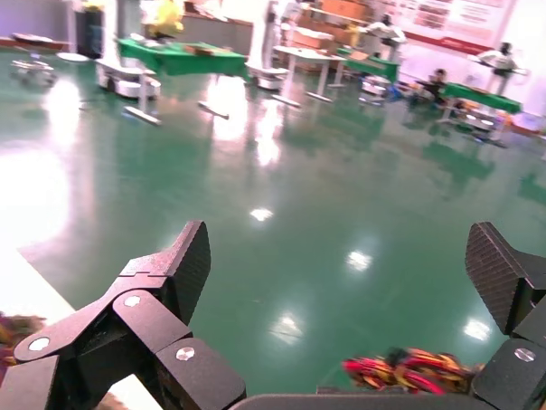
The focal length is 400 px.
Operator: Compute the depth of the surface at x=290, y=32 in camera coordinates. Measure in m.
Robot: approximately 6.174 m
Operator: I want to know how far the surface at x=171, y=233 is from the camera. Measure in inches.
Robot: approximately 88.7 in
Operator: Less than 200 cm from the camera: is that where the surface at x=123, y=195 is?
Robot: no
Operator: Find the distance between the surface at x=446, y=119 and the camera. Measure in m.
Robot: approximately 5.660 m
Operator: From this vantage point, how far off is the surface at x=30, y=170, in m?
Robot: approximately 2.675 m
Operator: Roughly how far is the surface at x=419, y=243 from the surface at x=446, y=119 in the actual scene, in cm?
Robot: approximately 385.0 cm
